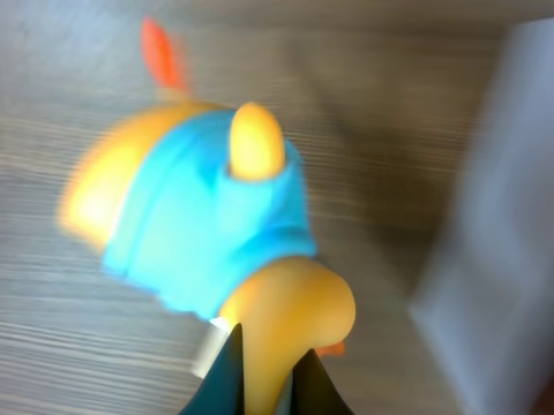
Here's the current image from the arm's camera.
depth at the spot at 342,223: 24.8cm.
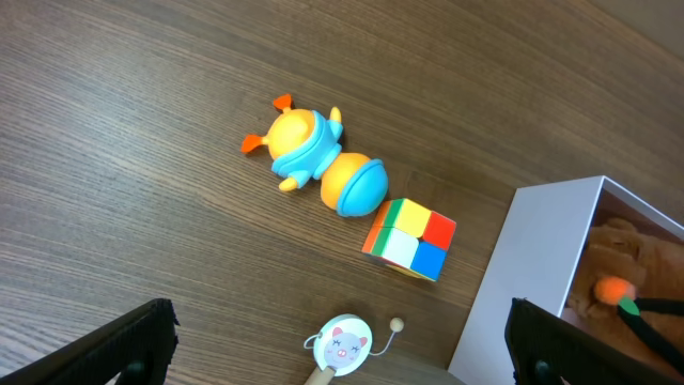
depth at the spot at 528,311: 8.5cm.
